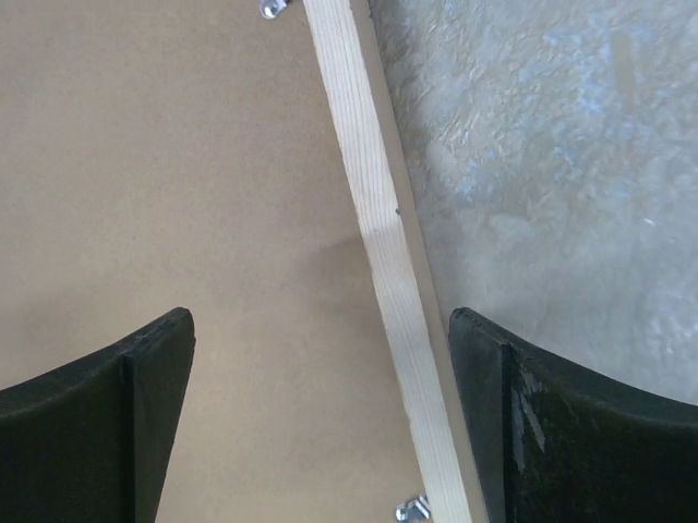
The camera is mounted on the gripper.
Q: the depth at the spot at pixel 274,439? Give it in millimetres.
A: Around 206 mm.
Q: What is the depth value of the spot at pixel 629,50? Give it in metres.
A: Around 0.136 m.
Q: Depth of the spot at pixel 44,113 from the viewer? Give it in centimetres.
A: Around 21.2 cm.
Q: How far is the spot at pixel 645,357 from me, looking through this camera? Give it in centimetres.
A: Around 15.2 cm.
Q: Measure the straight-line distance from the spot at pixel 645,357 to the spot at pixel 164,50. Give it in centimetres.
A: Around 20.3 cm.
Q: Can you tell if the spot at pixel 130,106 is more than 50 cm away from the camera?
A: No.
